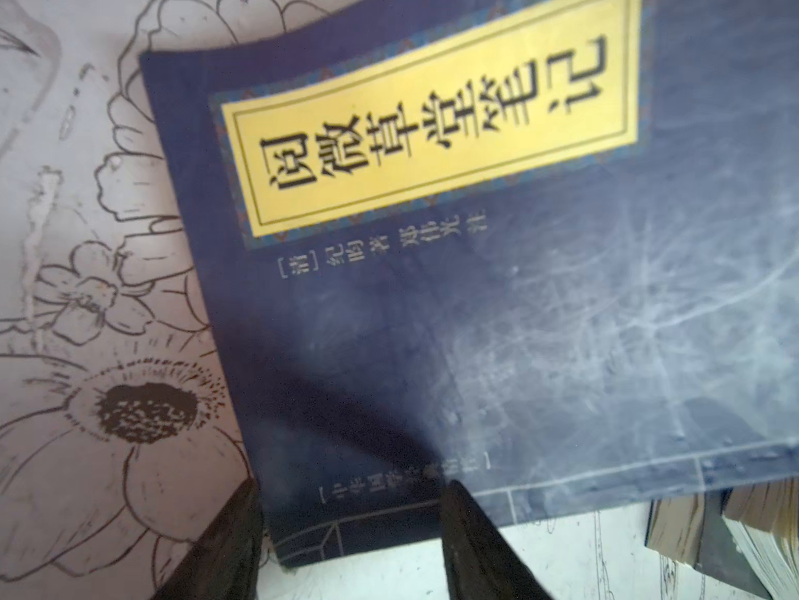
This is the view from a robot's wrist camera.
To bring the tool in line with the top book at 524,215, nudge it right.
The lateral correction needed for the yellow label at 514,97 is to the right.
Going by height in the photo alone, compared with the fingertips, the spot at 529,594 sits lower.
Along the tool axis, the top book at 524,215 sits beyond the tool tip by 1.8 cm.
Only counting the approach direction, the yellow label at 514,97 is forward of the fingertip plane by 2.4 cm.
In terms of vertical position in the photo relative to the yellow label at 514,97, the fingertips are further down.
